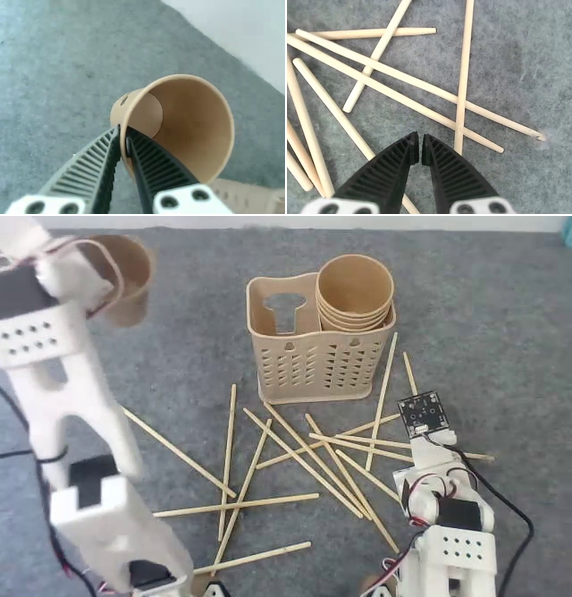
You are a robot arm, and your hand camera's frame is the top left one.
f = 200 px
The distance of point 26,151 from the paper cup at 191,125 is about 9.0 in.
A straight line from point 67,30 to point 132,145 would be 11.4 in long.
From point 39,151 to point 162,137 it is 7.0 in.
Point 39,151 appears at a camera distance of 11.0 in.
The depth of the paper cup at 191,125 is 7.2 in.
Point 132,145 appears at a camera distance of 4.4 in.
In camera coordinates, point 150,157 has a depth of 4.0 in.
